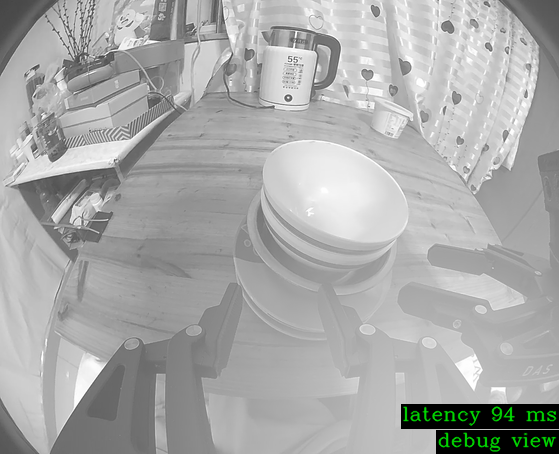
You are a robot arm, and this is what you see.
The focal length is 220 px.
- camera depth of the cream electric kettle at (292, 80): 43.7 centimeters.
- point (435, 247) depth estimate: 14.2 centimeters.
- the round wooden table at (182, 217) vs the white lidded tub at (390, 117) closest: The round wooden table.
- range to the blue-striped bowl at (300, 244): 12.4 centimeters.
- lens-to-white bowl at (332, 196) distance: 19.3 centimeters.
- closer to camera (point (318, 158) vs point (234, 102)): Point (318, 158).
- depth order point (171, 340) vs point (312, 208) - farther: Point (312, 208).
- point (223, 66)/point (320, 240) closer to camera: Point (320, 240).
